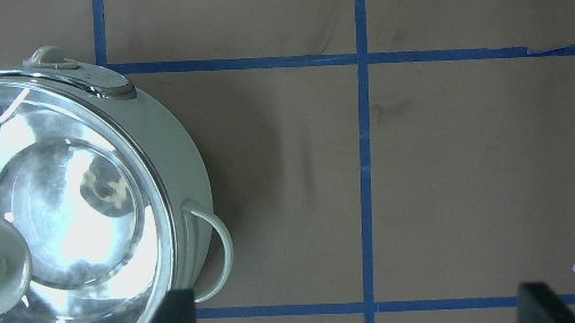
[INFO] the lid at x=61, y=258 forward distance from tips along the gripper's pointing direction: 27 centimetres
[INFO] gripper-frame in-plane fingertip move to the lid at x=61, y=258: left by 22 centimetres; down by 10 centimetres
